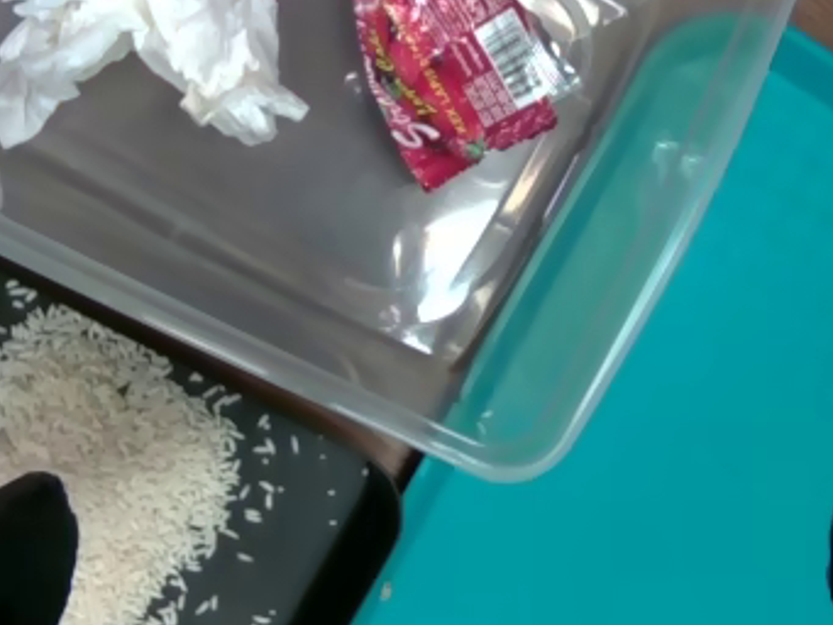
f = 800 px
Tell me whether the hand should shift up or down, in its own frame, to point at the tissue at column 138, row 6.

Move the gripper up.

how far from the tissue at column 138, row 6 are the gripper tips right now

My estimate: 20.9cm.

